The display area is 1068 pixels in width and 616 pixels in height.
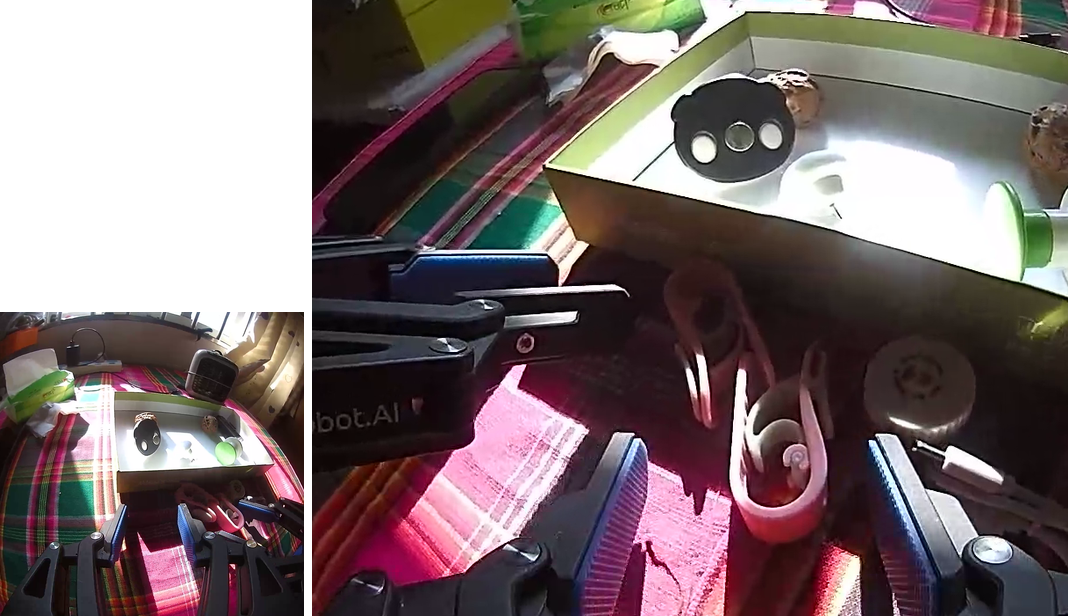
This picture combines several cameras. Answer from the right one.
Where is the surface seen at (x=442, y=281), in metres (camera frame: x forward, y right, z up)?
(0.159, -0.079, 0.008)

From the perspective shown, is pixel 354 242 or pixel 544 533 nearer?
pixel 544 533

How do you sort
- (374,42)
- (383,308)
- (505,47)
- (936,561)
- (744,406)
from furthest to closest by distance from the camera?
(374,42), (505,47), (744,406), (383,308), (936,561)

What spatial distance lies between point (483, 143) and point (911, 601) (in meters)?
0.308

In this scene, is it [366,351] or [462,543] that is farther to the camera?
[462,543]

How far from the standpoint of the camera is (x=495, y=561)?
0.246 ft

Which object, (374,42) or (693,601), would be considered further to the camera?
(374,42)

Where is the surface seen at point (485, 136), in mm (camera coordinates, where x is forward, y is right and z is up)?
(298, -125, 102)

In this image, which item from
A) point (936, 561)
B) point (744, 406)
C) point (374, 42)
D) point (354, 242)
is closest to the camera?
point (936, 561)

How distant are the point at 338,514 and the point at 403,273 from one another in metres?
0.087

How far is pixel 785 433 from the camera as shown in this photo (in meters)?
0.120

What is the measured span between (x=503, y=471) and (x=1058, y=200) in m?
0.206

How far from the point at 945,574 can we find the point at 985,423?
0.217 ft

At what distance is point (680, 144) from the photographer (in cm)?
19.4

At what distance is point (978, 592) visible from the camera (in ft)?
0.215

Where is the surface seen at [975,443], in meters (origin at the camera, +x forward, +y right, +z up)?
(0.118, 0.070, -0.034)

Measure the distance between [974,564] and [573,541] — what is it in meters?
0.064

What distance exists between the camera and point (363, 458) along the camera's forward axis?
7.6 centimetres

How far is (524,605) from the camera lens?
0.230 feet

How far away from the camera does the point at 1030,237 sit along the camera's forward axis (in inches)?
4.70

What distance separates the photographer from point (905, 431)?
0.109 metres

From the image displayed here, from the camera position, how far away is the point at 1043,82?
0.180 metres

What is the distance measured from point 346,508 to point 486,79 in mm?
327
